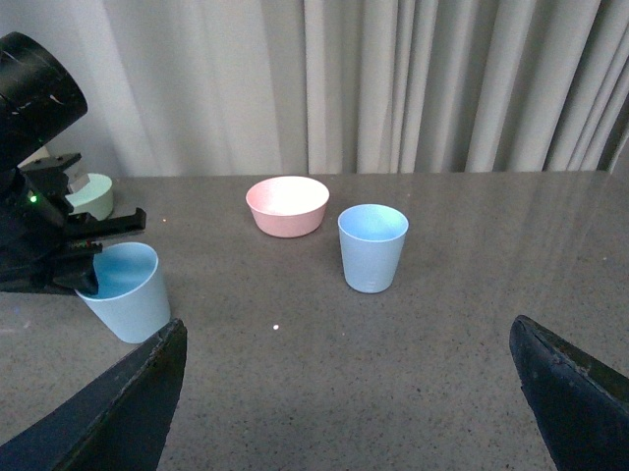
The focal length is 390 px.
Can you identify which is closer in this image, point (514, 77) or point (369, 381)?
point (369, 381)

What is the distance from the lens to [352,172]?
2.506 feet

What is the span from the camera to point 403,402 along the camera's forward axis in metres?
0.34

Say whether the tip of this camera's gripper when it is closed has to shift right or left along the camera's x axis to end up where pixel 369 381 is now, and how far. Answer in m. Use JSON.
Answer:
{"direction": "right", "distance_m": 0.041}

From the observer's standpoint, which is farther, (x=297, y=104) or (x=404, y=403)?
(x=297, y=104)

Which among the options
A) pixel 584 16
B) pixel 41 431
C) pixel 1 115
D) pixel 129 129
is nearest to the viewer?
pixel 41 431

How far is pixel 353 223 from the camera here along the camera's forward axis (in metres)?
0.46

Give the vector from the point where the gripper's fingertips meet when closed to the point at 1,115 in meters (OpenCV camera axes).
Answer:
(-0.191, -0.096, 0.126)

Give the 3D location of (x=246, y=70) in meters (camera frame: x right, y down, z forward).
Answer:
(-0.113, -0.281, 0.643)

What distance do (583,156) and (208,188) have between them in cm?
68.8

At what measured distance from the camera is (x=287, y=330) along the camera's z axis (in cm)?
40.9

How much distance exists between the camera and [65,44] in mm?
618

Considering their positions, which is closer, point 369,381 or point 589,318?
point 369,381

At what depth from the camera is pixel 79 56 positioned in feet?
2.06

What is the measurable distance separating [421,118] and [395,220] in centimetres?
29.8

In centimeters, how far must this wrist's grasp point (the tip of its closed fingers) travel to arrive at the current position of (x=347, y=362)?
28.9

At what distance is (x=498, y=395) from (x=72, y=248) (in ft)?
1.25

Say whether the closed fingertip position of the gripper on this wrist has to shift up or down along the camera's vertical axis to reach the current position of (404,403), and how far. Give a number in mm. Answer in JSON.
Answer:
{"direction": "down", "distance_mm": 119}

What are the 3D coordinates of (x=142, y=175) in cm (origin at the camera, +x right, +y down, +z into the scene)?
(-33.3, -12.6, 75.1)

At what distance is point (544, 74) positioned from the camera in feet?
2.09

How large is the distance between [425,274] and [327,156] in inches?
12.82

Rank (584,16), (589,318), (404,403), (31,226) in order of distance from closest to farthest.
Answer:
(31,226)
(404,403)
(589,318)
(584,16)

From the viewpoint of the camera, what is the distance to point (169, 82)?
0.67 meters

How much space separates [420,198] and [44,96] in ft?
1.78

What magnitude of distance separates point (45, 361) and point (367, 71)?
1.906 ft

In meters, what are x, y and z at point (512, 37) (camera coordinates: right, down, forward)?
(0.305, -0.313, 0.598)

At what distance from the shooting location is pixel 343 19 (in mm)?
599
